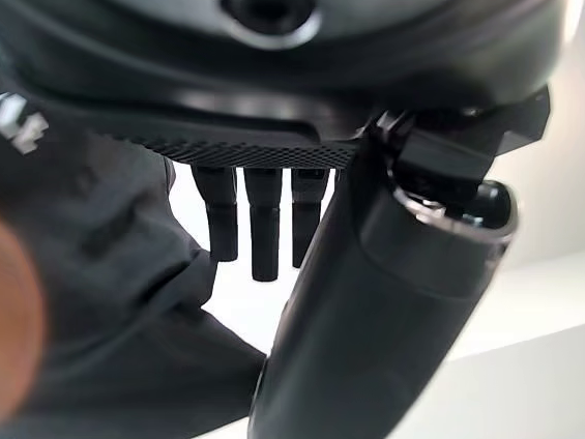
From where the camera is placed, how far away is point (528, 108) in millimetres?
62

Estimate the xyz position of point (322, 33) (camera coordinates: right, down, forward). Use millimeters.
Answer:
(5, -29, 50)

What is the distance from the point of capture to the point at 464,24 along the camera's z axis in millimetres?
49

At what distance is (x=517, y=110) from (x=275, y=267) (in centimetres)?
12.5

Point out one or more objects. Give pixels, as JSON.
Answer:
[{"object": "black cloth", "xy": [83, 280]}]

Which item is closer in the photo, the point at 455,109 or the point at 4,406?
the point at 455,109

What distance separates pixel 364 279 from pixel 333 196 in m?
0.021

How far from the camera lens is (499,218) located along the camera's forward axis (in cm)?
6.4

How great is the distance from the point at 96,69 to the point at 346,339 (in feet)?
0.234

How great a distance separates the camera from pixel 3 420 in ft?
0.423

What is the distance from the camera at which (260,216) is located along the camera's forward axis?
0.156 metres

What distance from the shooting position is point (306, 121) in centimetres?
6.3

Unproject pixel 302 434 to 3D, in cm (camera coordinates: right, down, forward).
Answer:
(0.3, 5.8, 8.3)

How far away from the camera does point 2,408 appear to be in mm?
129

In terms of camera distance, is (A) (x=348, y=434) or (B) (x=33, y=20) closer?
(B) (x=33, y=20)

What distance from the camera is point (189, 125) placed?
0.063m

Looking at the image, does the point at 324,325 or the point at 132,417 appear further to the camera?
the point at 132,417

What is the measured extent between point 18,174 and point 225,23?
0.539 feet
